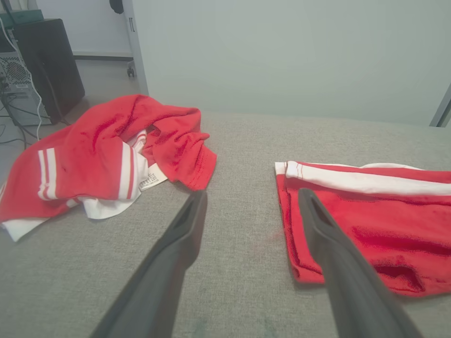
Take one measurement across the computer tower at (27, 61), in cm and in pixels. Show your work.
True span ≈ 46.7 cm
Opposite edges: (16, 25), (47, 123)
Span in pixels = √((47 − 16)² + (123 − 25)²) = 103 px
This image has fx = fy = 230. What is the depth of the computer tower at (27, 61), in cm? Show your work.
Depth = focal length × true span / span in pixels = 230 × 46.7 / 103 = 104.3 cm
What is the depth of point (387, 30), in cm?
61.8
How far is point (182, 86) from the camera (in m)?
0.738
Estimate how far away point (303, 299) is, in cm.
17.3
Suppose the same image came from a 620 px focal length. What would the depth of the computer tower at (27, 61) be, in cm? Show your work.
Depth = focal length × true span / span in pixels = 620 × 46.7 / 103 = 281.1 cm
